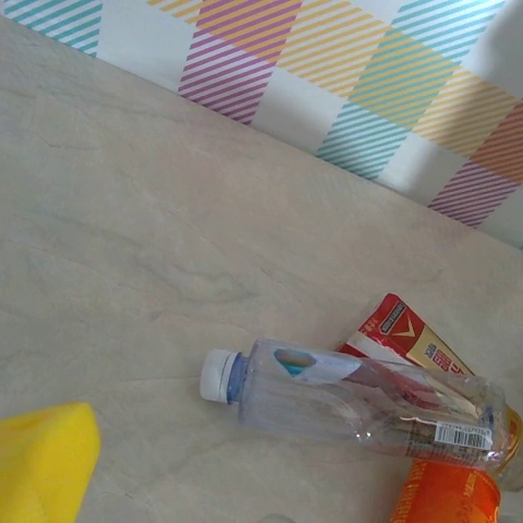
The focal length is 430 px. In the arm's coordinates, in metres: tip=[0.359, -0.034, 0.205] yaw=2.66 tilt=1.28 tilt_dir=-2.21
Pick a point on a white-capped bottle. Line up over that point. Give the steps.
White-capped bottle: at (397, 409)
Where the gripper would land: below the image
Offset right in the image: about 0.108 m
Offset up in the image: about 0.072 m
Image right, in the arm's axes = (cos(yaw), sin(yaw)) = (cos(2.66), sin(2.66)) = (-0.886, 0.463)
Image up, in the arm's axes = (-sin(yaw), cos(yaw)) = (-0.463, -0.886)
Move = offset right * image right + offset up * image up = 0.108 * (-0.886, 0.463) + 0.072 * (-0.463, -0.886) = (-0.129, -0.014) m
New position = tip + move = (0.359, -0.034) + (-0.129, -0.014) = (0.230, -0.048) m
Distance to move = sqrt((-0.129)^2 + (-0.014)^2) = 0.130 m
Already lined up (within 0.02 m)? 0.130 >= 0.02, so no
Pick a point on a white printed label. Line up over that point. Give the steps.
White printed label: at (448, 433)
Where the gripper would land: below the image
Offset right in the image: about 0.133 m
Offset up in the image: about 0.059 m
Image right, in the arm's axes = (cos(yaw), sin(yaw)) = (cos(2.66), sin(2.66)) = (-0.886, 0.463)
Image up, in the arm's axes = (-sin(yaw), cos(yaw)) = (-0.463, -0.886)
Move = offset right * image right + offset up * image up = 0.133 * (-0.886, 0.463) + 0.059 * (-0.463, -0.886) = (-0.145, 0.009) m
New position = tip + move = (0.359, -0.034) + (-0.145, 0.009) = (0.214, -0.025) m
Distance to move = sqrt((-0.145)^2 + 0.009^2) = 0.145 m
Already lined up (within 0.02 m)? 0.145 >= 0.02, so no
